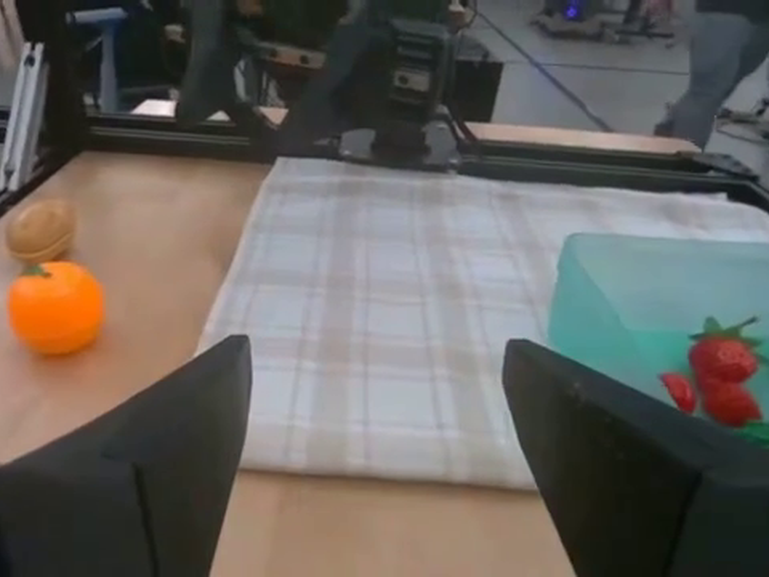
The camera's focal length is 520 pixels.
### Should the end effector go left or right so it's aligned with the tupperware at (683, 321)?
Right.

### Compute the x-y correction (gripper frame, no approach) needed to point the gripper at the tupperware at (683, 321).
0.233 m to the right; 0.092 m down.

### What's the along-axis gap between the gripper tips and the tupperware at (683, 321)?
Around 0.226 m.

